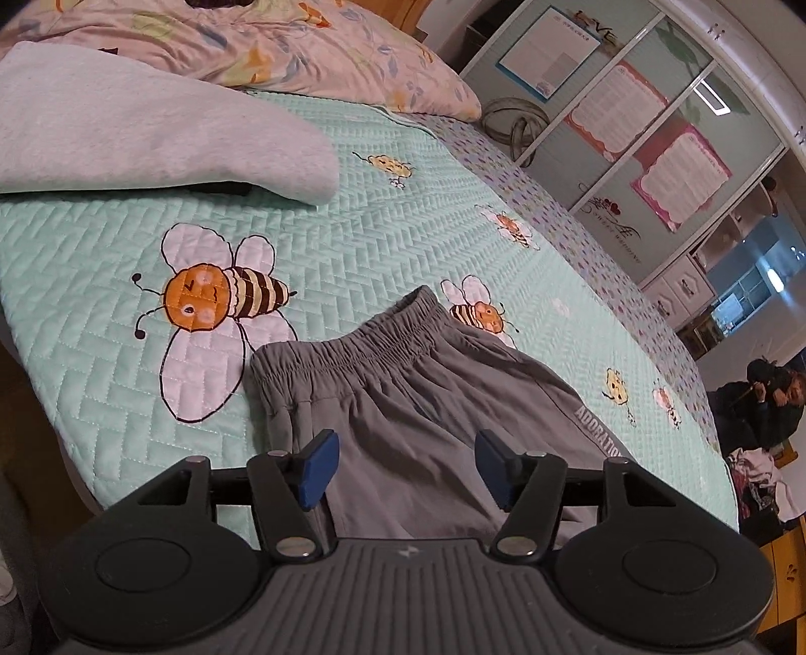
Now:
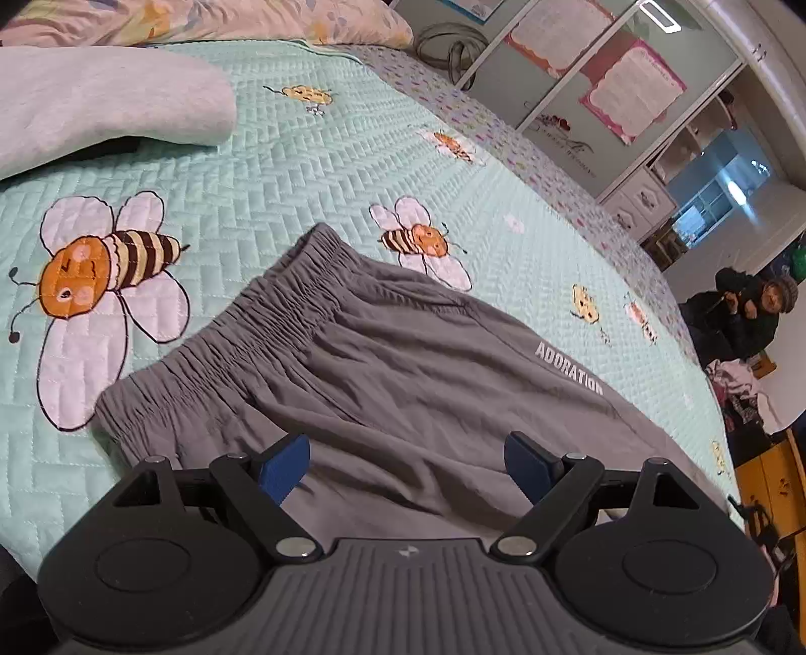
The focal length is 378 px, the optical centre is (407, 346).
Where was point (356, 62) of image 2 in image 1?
[431, 135]
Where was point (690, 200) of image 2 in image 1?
[730, 288]
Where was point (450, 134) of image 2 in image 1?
[510, 216]
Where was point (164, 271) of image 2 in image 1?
[276, 310]
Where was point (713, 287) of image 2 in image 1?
[744, 378]
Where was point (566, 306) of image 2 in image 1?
[599, 387]
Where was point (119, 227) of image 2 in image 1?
[237, 263]
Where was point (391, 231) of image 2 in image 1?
[457, 305]
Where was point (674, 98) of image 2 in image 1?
[720, 185]
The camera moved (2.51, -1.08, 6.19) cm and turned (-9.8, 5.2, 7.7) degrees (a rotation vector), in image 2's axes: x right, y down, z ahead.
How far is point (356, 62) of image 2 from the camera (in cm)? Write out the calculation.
In image 1: (431, 135)
Lens distortion: too large to triangulate
Depth ≈ 70.3 cm
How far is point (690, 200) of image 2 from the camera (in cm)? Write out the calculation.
In image 1: (730, 288)
Lens distortion: too large to triangulate
Depth ≈ 330.6 cm
